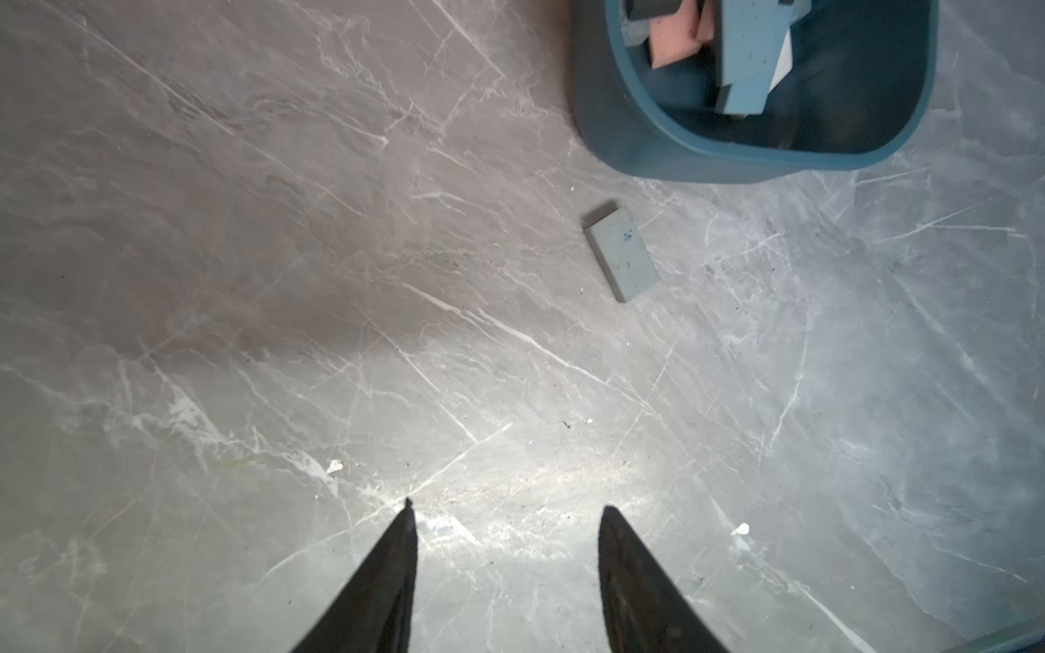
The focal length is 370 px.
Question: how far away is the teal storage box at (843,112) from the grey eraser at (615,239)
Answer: 137mm

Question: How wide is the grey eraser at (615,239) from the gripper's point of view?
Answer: 27mm

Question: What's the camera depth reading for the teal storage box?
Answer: 195mm

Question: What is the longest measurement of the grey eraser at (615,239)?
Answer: 43mm

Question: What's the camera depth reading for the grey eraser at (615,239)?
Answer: 197mm

